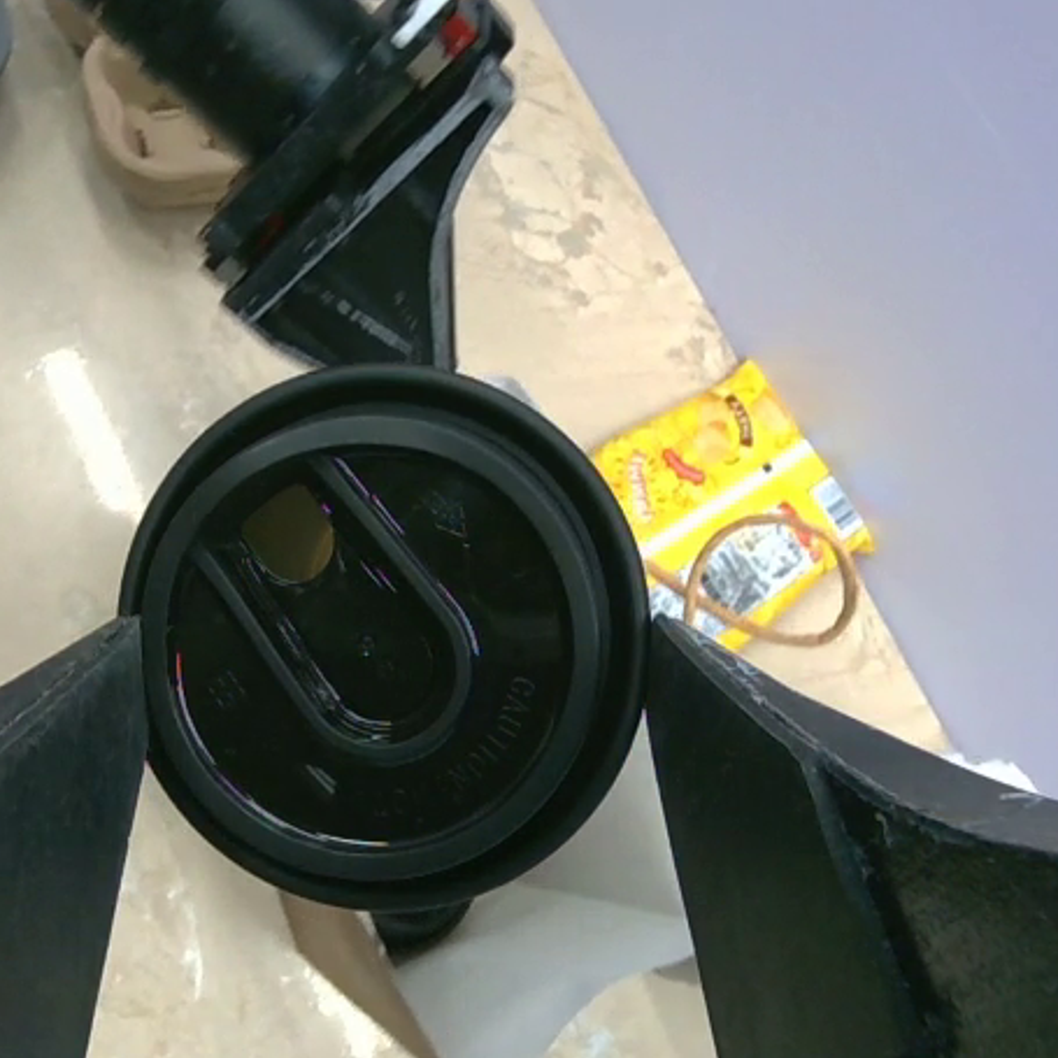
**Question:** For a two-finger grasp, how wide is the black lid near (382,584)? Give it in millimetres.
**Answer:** 75 millimetres.

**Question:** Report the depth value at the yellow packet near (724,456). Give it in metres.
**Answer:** 0.646 metres.

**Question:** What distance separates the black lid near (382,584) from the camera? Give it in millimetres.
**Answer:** 138 millimetres.

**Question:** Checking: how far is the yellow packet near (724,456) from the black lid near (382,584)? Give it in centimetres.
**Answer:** 56.0 centimetres.

